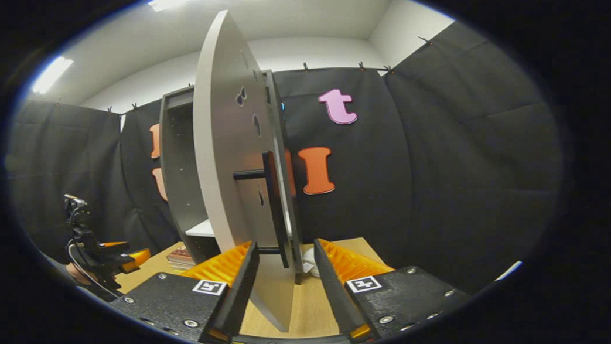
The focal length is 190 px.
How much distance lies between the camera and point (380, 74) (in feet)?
3.644

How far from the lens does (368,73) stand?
1.082 m

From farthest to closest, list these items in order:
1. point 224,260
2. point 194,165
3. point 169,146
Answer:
point 194,165 → point 169,146 → point 224,260

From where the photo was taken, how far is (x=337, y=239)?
112.6cm

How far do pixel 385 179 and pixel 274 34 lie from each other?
1895 mm

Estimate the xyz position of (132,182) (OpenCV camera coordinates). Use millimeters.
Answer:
(-1258, 94, 916)

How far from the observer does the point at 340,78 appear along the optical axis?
1.078 m

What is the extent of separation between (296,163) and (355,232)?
63.6 centimetres

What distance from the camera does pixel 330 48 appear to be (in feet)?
4.953

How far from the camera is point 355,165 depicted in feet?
3.627

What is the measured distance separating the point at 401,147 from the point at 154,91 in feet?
7.401

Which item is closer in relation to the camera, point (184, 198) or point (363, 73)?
point (184, 198)

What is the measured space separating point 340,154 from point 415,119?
56.7 centimetres

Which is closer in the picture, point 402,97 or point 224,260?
point 224,260

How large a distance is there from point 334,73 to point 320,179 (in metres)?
0.800

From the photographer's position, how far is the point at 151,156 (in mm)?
969

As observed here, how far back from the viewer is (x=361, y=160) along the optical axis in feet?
3.622

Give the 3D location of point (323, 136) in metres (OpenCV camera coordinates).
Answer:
(0.109, -0.238, 1.096)

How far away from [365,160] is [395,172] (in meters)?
0.225

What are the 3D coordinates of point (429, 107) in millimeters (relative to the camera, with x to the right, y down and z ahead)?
(762, -425, 870)

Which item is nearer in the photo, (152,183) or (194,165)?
(194,165)

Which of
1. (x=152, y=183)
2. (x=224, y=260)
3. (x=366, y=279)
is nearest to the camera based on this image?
(x=366, y=279)

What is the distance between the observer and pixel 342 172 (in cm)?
110.9
